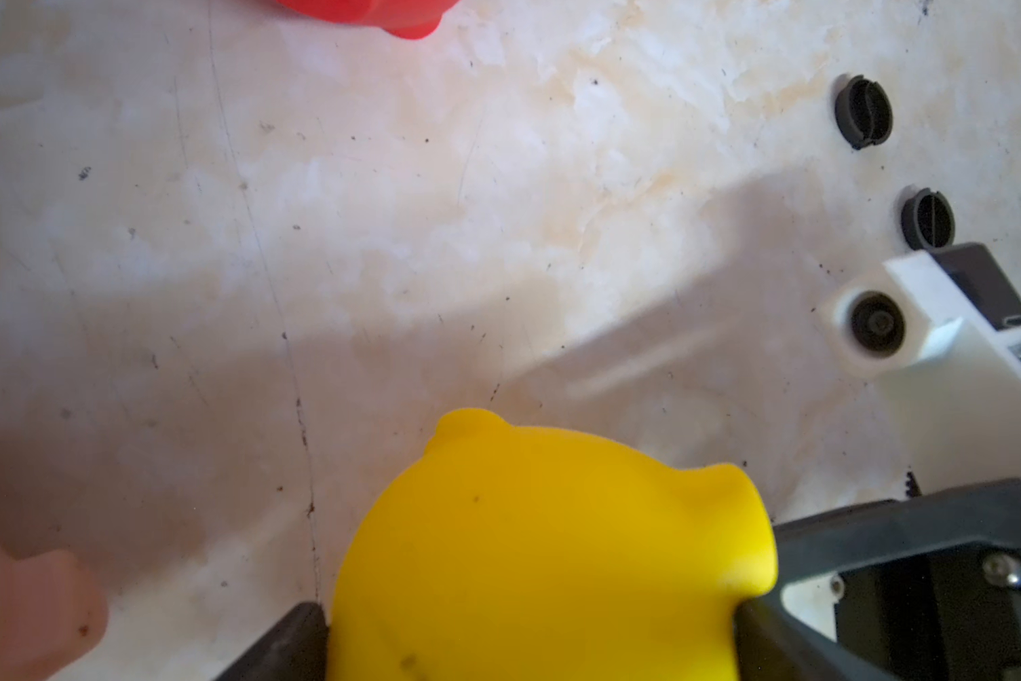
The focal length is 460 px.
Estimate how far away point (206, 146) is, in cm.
14.8
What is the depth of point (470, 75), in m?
0.180
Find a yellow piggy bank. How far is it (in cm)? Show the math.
Location: (549, 572)
Edges: (336, 591), (730, 614)
Span in the image = sqrt((730 - 336)**2 + (614 - 591)**2) = 395 px
Actual span ~ 7.0 cm
Distance from the camera = focal length * actual span / span in the image = 460 * 7.0 / 395 = 8.2 cm
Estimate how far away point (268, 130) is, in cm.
15.4
